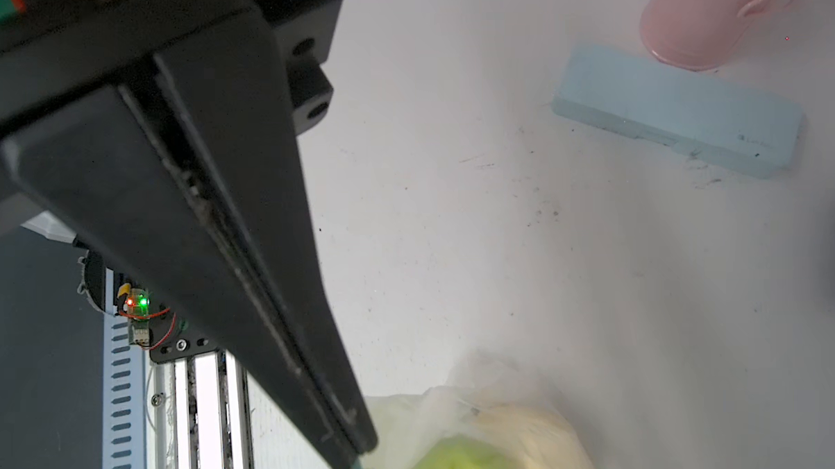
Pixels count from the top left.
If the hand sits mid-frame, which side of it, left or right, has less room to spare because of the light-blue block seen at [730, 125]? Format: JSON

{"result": "right"}

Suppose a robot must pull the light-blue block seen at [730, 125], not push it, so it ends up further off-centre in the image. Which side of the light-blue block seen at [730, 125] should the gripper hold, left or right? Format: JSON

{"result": "right"}

